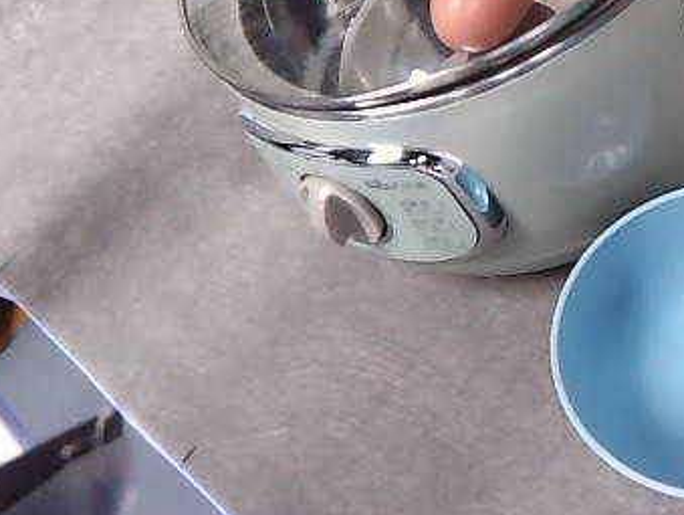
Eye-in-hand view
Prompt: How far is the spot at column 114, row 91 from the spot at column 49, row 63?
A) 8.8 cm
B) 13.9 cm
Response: A) 8.8 cm

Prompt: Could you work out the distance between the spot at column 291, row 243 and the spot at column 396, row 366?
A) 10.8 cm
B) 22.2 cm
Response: A) 10.8 cm

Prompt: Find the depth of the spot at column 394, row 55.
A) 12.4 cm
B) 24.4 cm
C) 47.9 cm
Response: C) 47.9 cm

